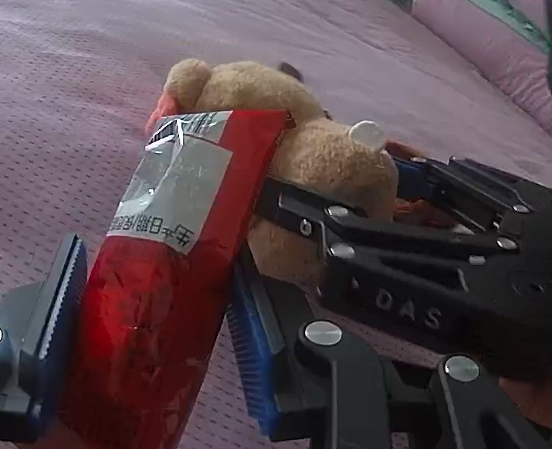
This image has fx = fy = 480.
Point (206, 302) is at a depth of 10.8 cm.
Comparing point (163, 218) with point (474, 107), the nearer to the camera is point (163, 218).
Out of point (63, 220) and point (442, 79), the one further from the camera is point (442, 79).
